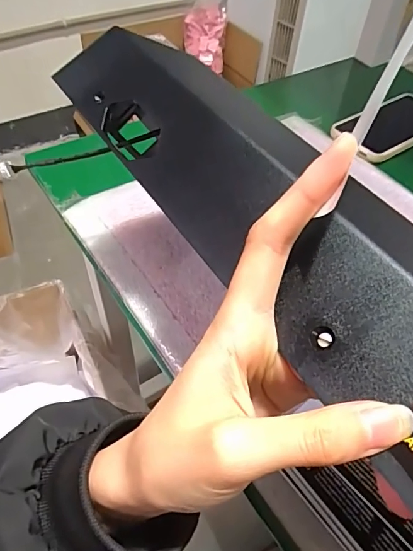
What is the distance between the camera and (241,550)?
48.7cm

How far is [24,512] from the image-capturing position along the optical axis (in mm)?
190

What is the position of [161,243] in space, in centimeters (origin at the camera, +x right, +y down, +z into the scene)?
(-4.2, -2.9, 40.2)

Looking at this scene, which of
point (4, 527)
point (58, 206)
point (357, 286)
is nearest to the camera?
point (357, 286)

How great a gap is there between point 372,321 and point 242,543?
17.83 inches

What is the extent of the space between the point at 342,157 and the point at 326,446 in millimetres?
88

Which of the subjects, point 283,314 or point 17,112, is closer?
point 283,314

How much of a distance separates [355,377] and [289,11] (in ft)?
6.110

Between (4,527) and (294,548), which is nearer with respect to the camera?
(4,527)

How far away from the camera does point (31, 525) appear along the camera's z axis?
188mm

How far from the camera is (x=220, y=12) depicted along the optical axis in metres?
1.819

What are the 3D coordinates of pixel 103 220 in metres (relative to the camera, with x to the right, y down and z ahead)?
(-0.102, -0.054, 0.424)

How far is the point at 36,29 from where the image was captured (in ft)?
4.969

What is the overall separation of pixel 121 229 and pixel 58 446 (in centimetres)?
23.4

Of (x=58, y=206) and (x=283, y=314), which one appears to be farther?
(x=58, y=206)

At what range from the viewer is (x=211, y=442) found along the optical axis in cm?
12.9

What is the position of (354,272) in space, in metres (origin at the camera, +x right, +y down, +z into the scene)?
(0.054, -0.001, 0.154)

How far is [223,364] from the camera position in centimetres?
14.8

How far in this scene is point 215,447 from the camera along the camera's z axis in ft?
0.421

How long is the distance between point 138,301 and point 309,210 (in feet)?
0.818

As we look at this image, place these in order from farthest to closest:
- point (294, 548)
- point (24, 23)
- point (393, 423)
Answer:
point (24, 23)
point (294, 548)
point (393, 423)

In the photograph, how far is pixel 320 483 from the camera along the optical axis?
0.871 ft

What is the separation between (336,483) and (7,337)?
2.565 feet
